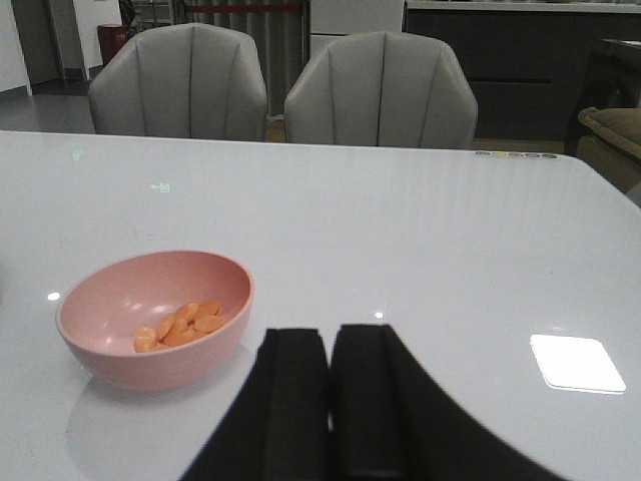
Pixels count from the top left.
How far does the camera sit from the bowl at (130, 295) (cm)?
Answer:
39.6 centimeters.
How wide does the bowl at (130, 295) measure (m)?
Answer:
0.124 meters.
